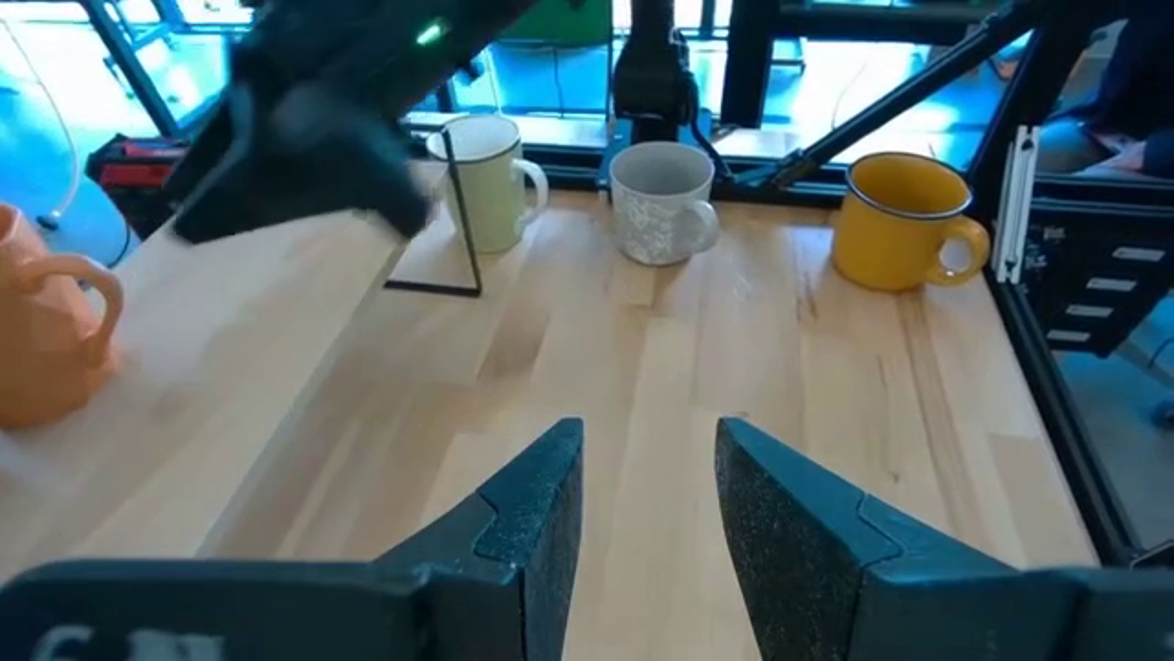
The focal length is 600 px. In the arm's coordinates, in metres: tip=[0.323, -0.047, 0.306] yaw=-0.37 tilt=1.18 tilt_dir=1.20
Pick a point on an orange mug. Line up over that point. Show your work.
Orange mug: at (59, 360)
Where the gripper would land: below the image
Offset right in the image ≈ -0.296 m
Offset up in the image ≈ 0.155 m
Image right, in the arm's axes = (cos(yaw), sin(yaw)) = (cos(-0.37), sin(-0.37)) = (0.932, -0.362)
Image up, in the arm's axes = (-sin(yaw), cos(yaw)) = (0.362, 0.932)
Move = offset right * image right + offset up * image up = -0.296 * (0.932, -0.362) + 0.155 * (0.362, 0.932) = (-0.220, 0.252) m
Target = tip + move = (0.323, -0.047) + (-0.220, 0.252) = (0.103, 0.205) m
Distance to move = sqrt((-0.220)^2 + 0.252^2) = 0.335 m
Lined up to begin with (within 0.02 m)? 0.335 >= 0.02, so no
